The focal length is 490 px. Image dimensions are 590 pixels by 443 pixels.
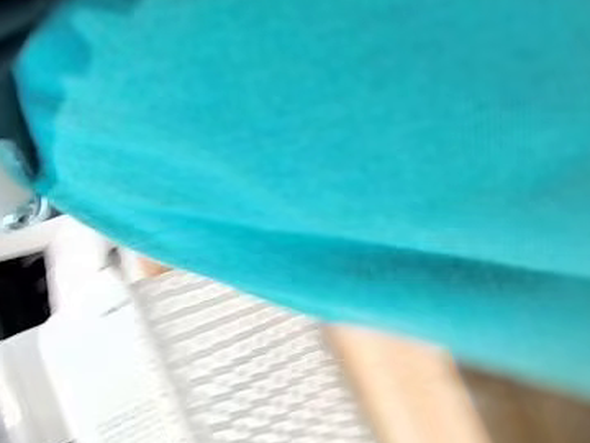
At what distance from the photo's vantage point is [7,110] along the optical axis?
8.7 centimetres

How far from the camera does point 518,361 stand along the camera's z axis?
0.383 ft

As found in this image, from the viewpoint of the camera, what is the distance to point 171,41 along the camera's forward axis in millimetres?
100

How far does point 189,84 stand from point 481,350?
0.287 ft

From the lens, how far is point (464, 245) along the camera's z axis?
9.9 cm

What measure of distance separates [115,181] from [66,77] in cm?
2.7

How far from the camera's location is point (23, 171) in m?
0.10

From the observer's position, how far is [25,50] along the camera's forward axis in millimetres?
78

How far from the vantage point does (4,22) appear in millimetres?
65

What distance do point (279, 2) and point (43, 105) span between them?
0.169ft

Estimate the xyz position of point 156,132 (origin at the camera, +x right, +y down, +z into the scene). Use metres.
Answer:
(-0.026, -0.017, 0.090)

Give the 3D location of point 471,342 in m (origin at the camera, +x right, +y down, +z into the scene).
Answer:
(0.037, 0.025, 0.114)

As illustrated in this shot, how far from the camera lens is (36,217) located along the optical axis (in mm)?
109

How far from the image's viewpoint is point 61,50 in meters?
0.08

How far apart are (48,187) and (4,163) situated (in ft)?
0.04

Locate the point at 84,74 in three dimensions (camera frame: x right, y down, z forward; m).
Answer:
(-0.035, -0.025, 0.079)
